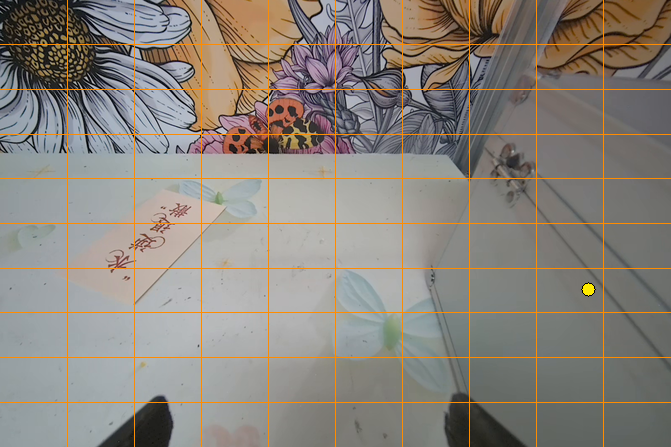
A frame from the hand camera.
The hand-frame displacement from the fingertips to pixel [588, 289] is 10.4 cm right, 2.8 cm up and 2.5 cm forward.
